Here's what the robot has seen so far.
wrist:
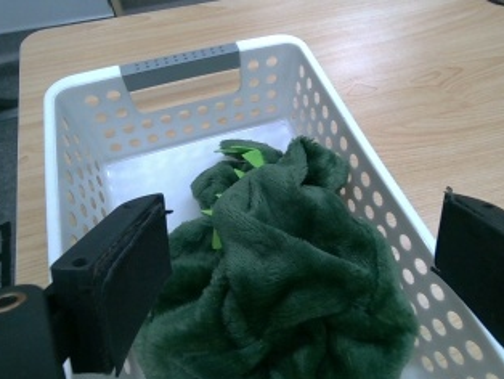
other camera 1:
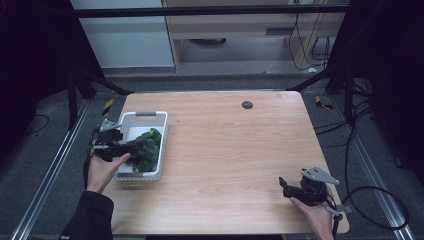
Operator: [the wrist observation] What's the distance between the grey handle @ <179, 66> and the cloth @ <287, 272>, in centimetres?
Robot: 15.8 centimeters
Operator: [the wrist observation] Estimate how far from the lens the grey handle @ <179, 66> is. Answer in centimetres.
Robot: 23.0 centimeters
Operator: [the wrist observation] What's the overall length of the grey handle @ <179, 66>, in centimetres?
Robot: 7.9 centimeters
